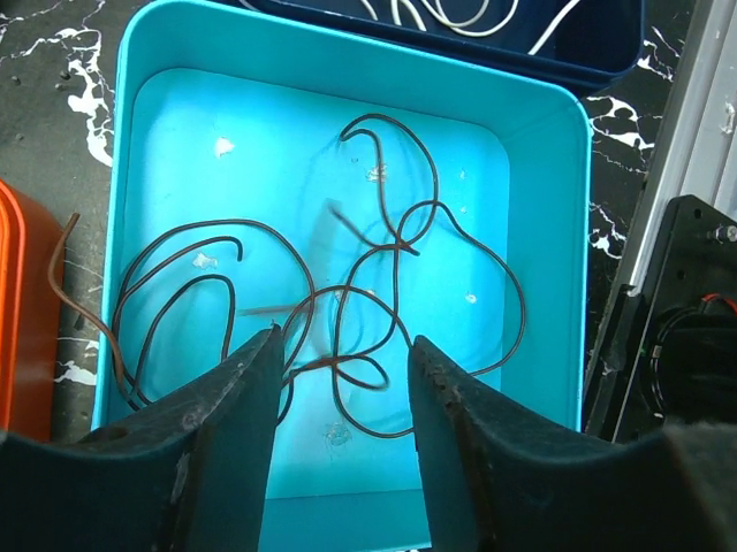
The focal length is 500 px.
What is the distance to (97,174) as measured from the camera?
0.197 meters

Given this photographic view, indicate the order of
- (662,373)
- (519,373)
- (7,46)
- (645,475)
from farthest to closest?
(662,373) > (519,373) > (7,46) > (645,475)

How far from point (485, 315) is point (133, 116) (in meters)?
0.186

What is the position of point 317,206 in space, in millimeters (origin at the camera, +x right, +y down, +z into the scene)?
(-24, -32, 227)

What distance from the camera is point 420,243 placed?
0.803 ft

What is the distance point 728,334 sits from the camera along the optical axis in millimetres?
255

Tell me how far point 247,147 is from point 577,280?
15.3 centimetres

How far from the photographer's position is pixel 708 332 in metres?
0.264

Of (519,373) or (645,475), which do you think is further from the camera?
(519,373)

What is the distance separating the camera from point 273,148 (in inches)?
8.67

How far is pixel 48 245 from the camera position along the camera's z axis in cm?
16.8

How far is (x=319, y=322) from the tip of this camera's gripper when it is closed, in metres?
0.077

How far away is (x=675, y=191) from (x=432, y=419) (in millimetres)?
280

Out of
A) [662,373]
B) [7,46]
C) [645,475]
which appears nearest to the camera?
[645,475]

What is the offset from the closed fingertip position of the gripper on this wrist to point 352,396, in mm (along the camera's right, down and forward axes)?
(1, 36, 81)

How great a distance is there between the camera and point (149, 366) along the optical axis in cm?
19.8

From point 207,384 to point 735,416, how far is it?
0.848ft

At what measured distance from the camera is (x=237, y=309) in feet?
0.696

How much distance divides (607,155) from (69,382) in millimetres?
298

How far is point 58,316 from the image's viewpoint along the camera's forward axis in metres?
0.185

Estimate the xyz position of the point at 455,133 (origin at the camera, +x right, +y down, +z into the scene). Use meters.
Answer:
(0.044, -0.072, 0.254)

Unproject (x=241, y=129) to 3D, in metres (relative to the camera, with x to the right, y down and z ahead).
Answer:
(-0.056, -0.064, 0.215)

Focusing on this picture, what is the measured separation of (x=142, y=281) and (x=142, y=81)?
0.080 meters

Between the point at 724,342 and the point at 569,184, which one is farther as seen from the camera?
the point at 724,342

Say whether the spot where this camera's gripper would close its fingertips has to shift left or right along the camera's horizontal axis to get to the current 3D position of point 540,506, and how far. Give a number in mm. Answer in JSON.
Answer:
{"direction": "right", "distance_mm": 26}

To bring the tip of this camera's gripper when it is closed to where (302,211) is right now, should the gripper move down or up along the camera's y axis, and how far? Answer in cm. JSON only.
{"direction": "up", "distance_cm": 4.8}

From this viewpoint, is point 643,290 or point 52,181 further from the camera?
point 643,290
